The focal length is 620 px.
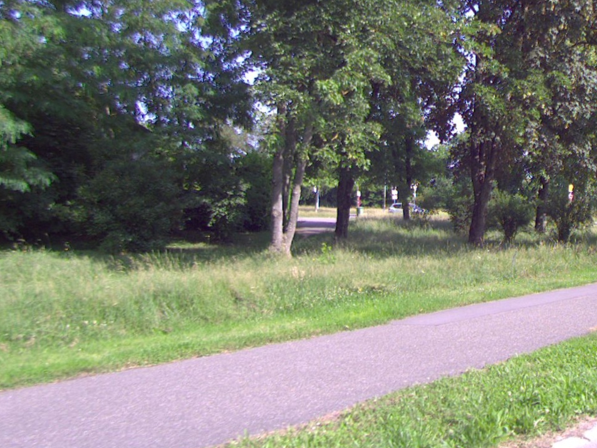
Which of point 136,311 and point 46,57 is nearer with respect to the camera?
point 136,311

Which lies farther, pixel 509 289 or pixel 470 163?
pixel 470 163

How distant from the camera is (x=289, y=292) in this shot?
30.4 feet

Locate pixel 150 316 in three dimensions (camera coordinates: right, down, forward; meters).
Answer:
(-1.68, 1.03, 7.72)

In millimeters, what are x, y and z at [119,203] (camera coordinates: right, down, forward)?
(-4494, -533, 17110)

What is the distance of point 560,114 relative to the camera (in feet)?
41.5

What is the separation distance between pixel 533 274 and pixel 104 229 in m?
11.0

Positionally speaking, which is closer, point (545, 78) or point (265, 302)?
point (265, 302)

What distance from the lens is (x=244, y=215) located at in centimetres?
2097

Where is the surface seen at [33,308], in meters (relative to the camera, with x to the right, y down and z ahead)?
(-2.85, 0.89, 7.52)

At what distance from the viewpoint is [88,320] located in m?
7.35

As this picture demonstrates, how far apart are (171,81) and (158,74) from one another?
0.59 metres

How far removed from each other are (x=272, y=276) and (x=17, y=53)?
32.8 feet

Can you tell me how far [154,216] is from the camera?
57.9 ft

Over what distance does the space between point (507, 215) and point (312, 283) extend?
552 inches

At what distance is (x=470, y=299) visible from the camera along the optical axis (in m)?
9.46

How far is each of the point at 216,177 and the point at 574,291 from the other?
13.2 meters

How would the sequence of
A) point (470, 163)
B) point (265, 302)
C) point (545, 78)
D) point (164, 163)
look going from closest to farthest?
point (265, 302) → point (545, 78) → point (470, 163) → point (164, 163)

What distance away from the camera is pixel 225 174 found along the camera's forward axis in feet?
76.6

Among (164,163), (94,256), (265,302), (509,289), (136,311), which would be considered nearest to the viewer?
(136,311)

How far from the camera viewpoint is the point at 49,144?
19655 mm

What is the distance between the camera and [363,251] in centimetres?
1652

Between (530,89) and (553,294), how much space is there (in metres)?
4.24
